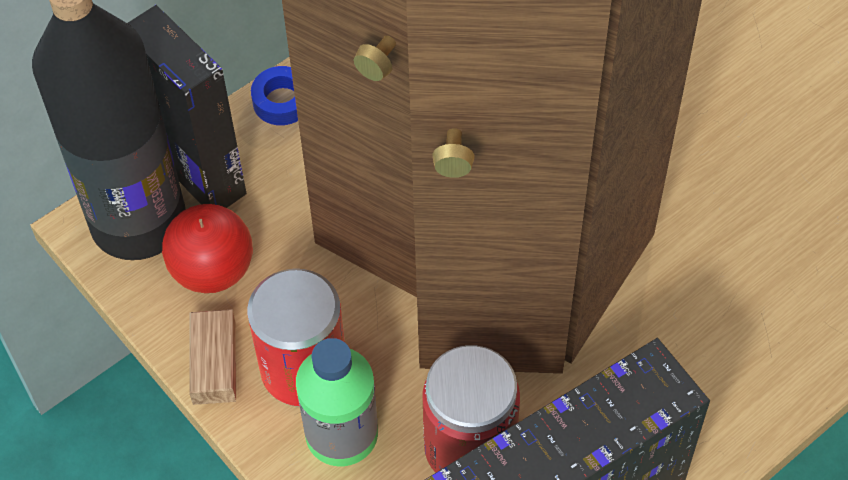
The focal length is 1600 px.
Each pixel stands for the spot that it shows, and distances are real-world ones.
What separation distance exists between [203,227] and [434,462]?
280mm

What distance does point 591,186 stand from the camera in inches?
44.71

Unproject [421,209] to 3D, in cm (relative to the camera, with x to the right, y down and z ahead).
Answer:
(-0.2, -2.2, 114.8)

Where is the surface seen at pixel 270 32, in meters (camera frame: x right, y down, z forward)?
(-0.198, -0.268, 2.065)

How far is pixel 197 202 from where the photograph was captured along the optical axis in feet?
4.77

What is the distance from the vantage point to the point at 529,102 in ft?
3.39

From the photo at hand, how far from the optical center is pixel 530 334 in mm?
1299

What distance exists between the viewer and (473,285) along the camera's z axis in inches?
48.67

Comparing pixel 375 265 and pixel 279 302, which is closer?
pixel 279 302

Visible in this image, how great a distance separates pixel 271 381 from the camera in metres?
1.32

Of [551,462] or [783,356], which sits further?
[783,356]

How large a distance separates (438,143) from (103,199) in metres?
0.38

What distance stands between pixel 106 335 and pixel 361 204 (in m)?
1.07

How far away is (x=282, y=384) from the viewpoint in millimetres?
1311

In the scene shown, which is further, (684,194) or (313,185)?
(684,194)

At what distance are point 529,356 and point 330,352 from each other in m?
0.20

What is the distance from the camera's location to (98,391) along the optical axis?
2343mm
